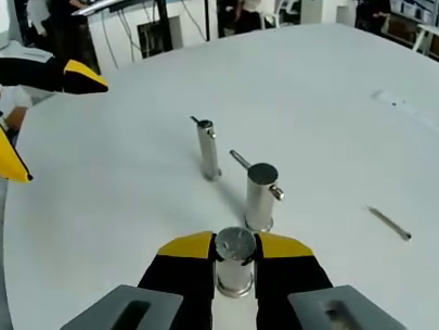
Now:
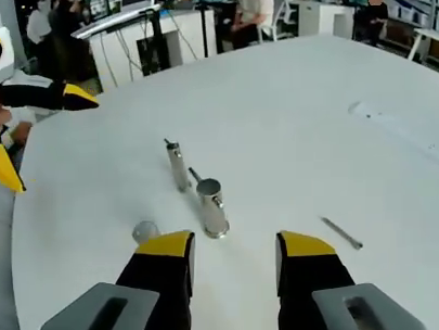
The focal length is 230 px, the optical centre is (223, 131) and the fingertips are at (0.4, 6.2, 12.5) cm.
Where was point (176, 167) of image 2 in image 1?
[206, 151]
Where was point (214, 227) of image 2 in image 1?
[256, 223]
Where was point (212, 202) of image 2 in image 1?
[269, 192]
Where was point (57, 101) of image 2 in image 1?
[57, 81]
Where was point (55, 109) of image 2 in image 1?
[54, 90]
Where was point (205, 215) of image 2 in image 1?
[247, 208]
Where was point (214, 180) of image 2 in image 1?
[268, 166]
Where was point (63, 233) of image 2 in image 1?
[65, 228]
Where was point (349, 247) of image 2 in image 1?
[396, 239]
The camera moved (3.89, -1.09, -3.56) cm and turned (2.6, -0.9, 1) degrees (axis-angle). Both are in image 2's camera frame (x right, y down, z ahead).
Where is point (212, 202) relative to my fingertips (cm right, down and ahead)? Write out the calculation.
Match in image 1: (269, 192)
Lens distortion: small
Corrected for the turn = (269, 192) rotated by (-2.6, 0.9, -1) degrees = (275, 203)
Parallax in x = 275 - 212 = 63 px
Pixels from centre = 275 - 223 = 52 px
Depth = (focal length · move right - pixels from centre · move ahead) / parallax = (230 · 3.89 - 52 · (-3.56)) / 63 = (894.7 - (-185.12)) / 63 = 1079.82 / 63 = 17.1 cm
Right of the camera = (x - centre x) · depth / focal length = (212 - 223) · 17.1 / 230 = -0.8 cm
Down from the camera = (y - centre y) · depth / focal length = (202 - 131) · 17.1 / 230 = 5.3 cm
Offset = (right, down, depth) - fingertips = (-0.8, 5.3, 17.1) - (0.4, 6.2, 12.5) = (-1.2, -0.9, 4.6) cm
Between the fingers? no
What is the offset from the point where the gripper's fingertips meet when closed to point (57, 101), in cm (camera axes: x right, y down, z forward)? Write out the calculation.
Match in image 1: (57, 81)
Lens distortion: too large to triangulate
Estimated depth ≈ 21.6 cm
Right of the camera ≈ -19.2 cm
Down from the camera ≈ -3.5 cm
Offset = (right, down, depth) - fingertips = (-19.2, -3.5, 21.6) - (0.4, 6.2, 12.5) = (-19.6, -9.7, 9.1) cm
Between the fingers? no
